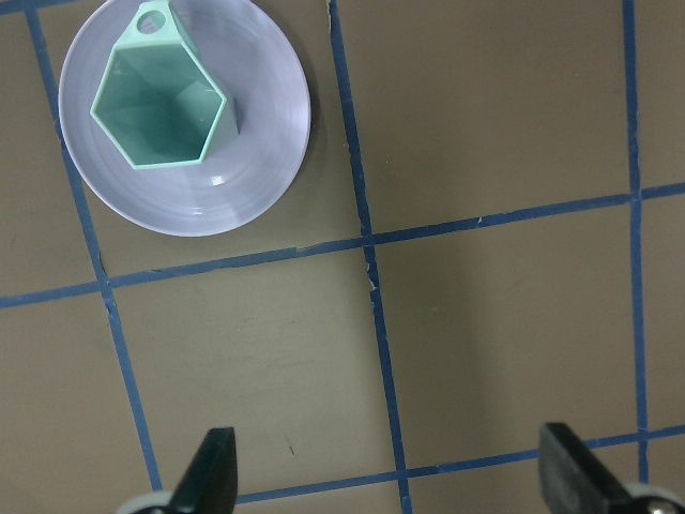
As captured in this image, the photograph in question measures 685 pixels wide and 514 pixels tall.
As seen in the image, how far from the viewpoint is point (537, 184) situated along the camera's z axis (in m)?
0.440

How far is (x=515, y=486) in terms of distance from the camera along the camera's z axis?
19.70 inches

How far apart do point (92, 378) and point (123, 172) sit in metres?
0.200

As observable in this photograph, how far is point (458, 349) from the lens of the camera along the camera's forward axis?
471 millimetres

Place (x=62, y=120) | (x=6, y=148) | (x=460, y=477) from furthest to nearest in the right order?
1. (x=460, y=477)
2. (x=6, y=148)
3. (x=62, y=120)

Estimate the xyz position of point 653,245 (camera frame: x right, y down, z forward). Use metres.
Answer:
(0.282, -0.012, 0.453)

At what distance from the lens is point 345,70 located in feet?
1.376

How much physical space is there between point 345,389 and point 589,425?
244 mm

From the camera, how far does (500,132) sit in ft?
1.413

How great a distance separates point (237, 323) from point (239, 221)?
0.103 meters

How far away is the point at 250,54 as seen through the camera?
1.348 feet

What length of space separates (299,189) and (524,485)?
371mm

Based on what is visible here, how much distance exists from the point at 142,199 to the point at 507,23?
0.342 m

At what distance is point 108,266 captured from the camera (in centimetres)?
45.1

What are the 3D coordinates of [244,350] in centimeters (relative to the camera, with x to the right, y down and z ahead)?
(-9.5, 8.7, 46.9)

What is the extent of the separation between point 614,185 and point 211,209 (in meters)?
0.357

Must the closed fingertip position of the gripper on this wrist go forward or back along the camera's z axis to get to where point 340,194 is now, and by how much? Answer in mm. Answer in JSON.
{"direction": "forward", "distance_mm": 280}

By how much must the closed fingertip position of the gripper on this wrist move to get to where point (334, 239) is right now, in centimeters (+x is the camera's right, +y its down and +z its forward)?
(-2.2, -7.5, 28.8)

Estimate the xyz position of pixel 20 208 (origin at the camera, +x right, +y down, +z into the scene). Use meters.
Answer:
(-0.288, -0.045, 0.439)

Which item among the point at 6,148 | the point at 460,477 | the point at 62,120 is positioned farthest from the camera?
the point at 460,477

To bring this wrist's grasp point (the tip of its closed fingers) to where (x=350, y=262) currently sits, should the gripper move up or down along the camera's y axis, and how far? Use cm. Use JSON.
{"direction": "up", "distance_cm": 5.4}

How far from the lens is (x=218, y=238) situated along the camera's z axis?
447mm

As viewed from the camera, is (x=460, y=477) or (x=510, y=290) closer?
(x=510, y=290)

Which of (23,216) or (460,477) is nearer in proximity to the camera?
(23,216)

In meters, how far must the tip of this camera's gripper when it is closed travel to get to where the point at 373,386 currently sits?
0.324

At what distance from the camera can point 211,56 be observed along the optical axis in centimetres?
41.3
